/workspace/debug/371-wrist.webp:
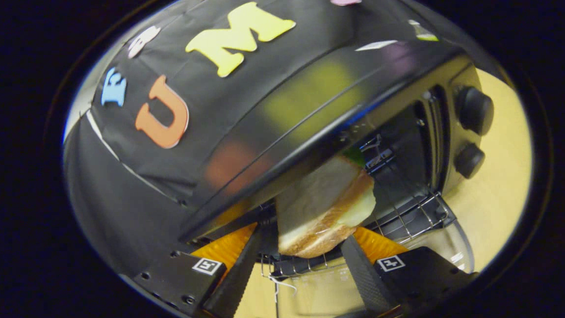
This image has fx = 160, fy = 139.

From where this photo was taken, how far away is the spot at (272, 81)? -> 0.467m.
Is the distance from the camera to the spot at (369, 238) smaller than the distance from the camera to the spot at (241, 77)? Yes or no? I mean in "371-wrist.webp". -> Yes.
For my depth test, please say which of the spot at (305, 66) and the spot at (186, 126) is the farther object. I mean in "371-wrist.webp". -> The spot at (186, 126).
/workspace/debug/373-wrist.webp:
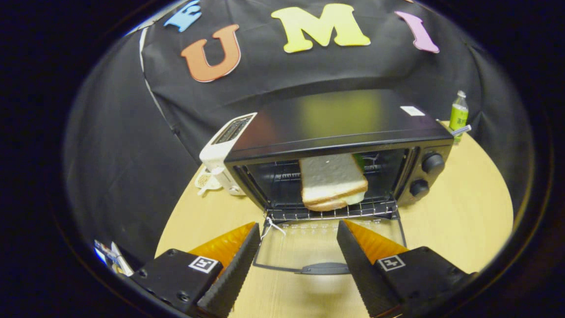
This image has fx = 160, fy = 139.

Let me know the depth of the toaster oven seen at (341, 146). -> 0.162m.
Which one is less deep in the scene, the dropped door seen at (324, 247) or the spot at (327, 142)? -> The spot at (327, 142).
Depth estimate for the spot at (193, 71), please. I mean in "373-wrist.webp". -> 0.538m.
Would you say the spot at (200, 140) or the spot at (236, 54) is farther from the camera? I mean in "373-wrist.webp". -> The spot at (200, 140).
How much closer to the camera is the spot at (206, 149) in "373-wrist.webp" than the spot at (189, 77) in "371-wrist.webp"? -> 0.120m.
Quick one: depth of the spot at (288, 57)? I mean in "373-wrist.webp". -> 0.491m.
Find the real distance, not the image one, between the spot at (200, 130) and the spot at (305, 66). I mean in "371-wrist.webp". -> 0.460m.
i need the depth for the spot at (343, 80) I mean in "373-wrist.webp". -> 0.510m.
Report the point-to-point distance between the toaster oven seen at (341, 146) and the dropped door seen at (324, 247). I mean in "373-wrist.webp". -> 0.204m.
